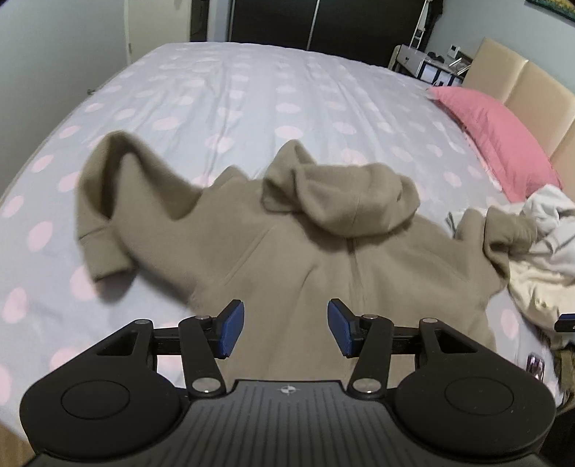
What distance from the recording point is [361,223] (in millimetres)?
403

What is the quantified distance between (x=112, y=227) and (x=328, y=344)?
0.336 meters

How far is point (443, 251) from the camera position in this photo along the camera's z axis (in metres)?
0.440

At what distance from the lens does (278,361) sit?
31.0 centimetres

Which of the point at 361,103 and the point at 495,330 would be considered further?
the point at 361,103

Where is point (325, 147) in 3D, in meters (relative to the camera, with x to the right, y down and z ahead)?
(0.093, -0.213, 0.650)

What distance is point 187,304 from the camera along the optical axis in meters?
0.357

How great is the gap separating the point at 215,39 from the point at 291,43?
2.116ft

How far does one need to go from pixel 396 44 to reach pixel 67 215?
2.540 metres

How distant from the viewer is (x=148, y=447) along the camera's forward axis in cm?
3.6

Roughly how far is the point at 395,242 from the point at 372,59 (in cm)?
221.6

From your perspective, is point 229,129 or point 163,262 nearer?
point 163,262

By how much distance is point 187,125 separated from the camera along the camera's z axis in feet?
2.041

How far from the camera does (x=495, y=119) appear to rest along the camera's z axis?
2.710ft

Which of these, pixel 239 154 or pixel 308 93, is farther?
pixel 308 93

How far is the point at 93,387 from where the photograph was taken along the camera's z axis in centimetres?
4.8

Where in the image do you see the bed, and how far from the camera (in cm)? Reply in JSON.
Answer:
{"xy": [249, 91], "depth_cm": 78.8}

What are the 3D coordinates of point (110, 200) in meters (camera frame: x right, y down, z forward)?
(-0.258, -0.050, 0.338)
